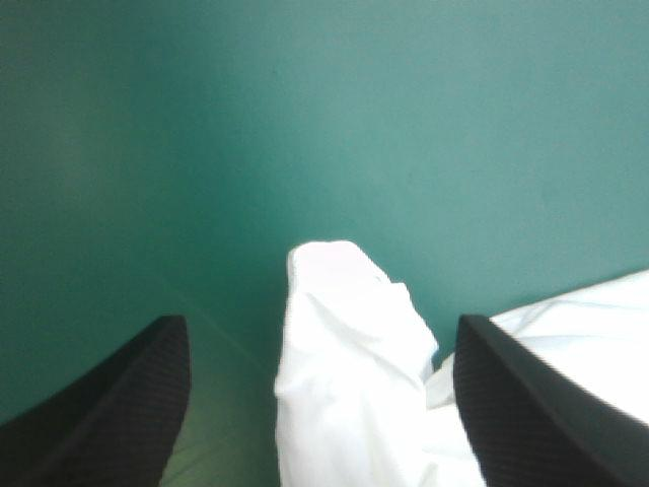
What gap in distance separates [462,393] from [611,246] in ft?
0.439

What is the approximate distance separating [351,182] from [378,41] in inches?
2.49

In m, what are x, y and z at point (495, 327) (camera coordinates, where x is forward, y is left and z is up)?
(0.109, -0.038, -0.023)

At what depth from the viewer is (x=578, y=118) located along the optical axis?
213mm

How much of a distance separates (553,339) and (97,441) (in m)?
0.184

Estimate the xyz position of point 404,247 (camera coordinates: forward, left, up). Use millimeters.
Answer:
(217, -36, -12)

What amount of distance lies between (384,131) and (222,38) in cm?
8.5

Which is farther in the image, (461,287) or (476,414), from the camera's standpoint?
(461,287)

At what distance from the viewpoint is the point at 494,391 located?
0.097m

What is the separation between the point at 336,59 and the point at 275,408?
0.156m

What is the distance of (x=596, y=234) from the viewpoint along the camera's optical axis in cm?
21.0

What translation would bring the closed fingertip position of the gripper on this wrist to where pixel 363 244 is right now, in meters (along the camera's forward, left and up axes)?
(0.099, -0.017, 0.020)

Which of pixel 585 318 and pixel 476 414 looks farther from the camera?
pixel 585 318

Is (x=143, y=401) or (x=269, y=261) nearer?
(x=143, y=401)

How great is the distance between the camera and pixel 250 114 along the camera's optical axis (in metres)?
0.226

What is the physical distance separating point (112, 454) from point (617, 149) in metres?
0.214

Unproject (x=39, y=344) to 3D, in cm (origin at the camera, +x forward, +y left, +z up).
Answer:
(23.2, 12.9, -5.8)

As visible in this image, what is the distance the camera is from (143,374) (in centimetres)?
9.2

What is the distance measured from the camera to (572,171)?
212 mm

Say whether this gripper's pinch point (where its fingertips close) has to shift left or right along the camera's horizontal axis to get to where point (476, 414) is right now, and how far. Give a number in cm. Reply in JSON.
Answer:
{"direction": "right", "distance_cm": 3.1}

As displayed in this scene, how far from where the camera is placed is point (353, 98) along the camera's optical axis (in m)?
0.222

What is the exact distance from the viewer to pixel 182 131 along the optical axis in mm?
229

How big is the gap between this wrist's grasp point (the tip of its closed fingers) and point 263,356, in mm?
109

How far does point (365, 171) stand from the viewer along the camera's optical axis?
221mm

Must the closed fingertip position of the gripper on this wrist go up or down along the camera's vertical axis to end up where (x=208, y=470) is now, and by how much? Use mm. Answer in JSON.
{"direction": "down", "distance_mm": 79}
